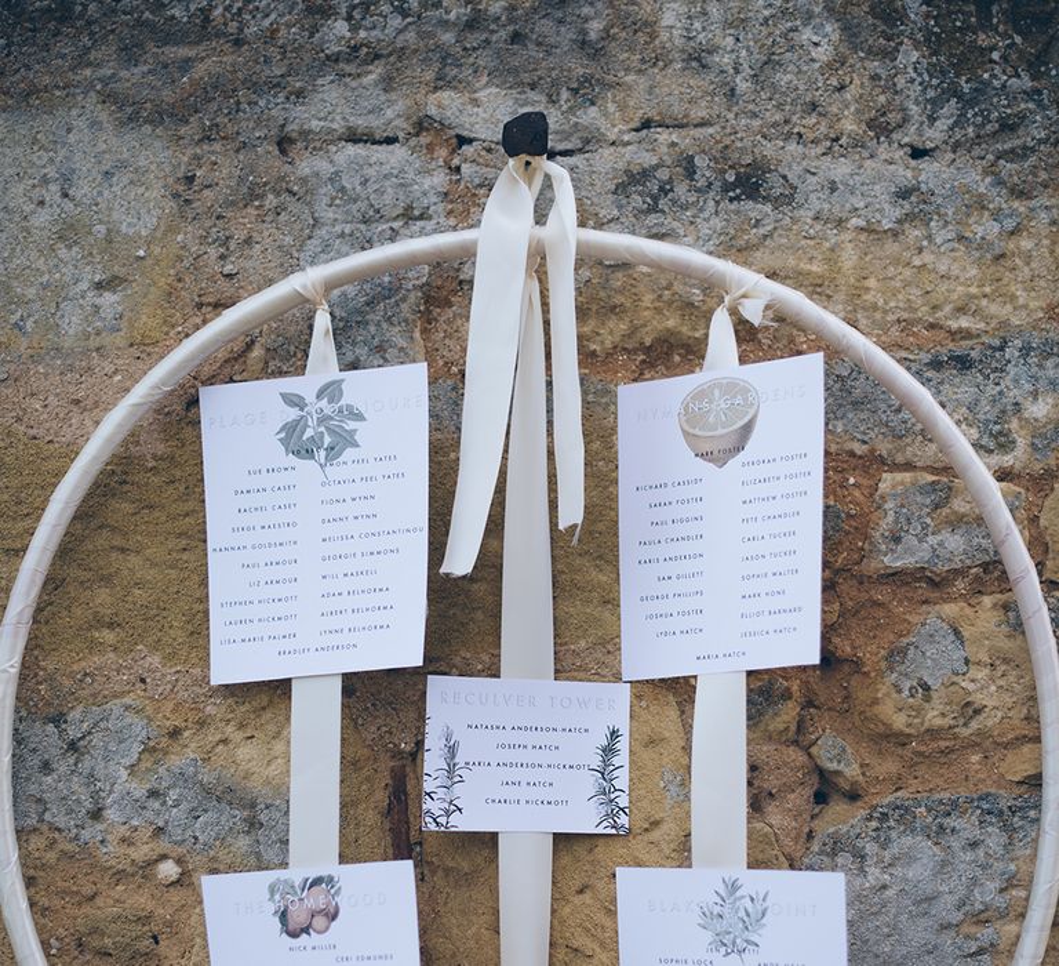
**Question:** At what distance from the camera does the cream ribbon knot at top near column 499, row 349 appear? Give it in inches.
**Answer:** ~60 inches.

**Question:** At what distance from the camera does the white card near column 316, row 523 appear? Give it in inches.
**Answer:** ~61 inches.

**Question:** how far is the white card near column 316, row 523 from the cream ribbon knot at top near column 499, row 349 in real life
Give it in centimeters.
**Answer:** ~17 centimeters.

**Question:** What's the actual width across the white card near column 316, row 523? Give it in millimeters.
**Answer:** ~150 millimeters.

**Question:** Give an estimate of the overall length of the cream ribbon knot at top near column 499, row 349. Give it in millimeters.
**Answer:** ~281 millimeters.

